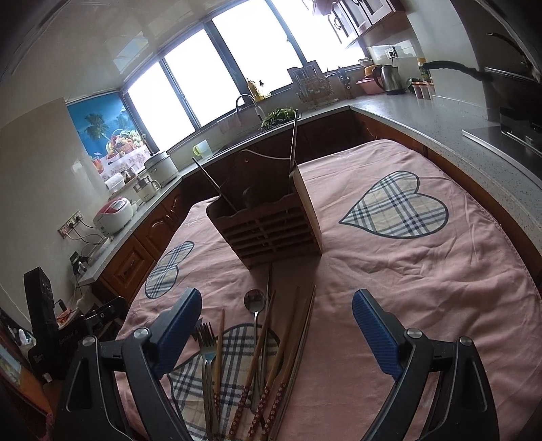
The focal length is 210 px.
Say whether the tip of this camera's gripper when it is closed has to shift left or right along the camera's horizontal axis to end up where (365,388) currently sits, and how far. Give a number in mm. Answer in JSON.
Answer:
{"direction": "right", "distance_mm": 85}

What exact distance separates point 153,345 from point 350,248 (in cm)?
28.7

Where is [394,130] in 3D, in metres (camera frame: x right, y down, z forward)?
(0.413, -0.351, 0.574)

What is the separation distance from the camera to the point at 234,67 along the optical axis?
150.0 centimetres

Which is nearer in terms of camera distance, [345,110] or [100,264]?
[100,264]

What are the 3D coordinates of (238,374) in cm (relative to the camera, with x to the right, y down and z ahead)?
(-4.5, 17.6, 21.2)

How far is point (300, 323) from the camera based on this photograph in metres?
0.238

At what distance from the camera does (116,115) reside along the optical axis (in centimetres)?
153.1

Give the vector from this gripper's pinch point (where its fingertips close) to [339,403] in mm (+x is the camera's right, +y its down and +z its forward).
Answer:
(61, 128, 14)

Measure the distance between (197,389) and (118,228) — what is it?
4.314ft

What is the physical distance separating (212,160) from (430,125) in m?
1.394

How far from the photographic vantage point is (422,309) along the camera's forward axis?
0.552ft

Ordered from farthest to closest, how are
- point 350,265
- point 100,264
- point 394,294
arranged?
point 100,264 → point 350,265 → point 394,294

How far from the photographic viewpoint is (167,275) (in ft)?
1.527

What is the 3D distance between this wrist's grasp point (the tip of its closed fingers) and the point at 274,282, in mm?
188

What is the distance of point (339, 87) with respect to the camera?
4.403 ft

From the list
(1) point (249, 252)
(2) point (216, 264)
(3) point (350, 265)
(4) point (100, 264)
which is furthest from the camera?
(4) point (100, 264)

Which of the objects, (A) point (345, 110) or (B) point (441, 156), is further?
(A) point (345, 110)

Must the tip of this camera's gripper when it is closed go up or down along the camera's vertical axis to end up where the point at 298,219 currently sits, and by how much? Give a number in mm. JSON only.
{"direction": "up", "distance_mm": 53}

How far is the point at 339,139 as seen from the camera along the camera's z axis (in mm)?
1240

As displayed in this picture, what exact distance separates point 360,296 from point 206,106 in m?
2.285

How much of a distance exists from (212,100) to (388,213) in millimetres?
2113

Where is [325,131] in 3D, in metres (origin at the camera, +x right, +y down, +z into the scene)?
(0.323, -0.652, 1.220)

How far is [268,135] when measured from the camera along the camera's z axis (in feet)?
4.237

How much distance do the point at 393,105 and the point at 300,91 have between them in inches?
35.87

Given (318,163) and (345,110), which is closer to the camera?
(318,163)

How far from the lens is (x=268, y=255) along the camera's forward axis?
0.340m
